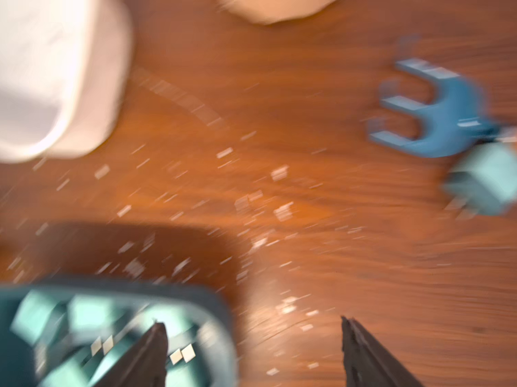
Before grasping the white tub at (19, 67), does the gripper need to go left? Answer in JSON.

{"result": true}

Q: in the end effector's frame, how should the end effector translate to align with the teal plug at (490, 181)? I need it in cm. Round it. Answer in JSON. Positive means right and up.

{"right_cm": 20, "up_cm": 2}

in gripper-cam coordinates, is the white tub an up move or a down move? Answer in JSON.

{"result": "up"}

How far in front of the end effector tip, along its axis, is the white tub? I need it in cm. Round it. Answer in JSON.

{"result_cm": 21}

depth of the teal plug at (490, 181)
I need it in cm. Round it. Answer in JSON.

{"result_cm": 19}

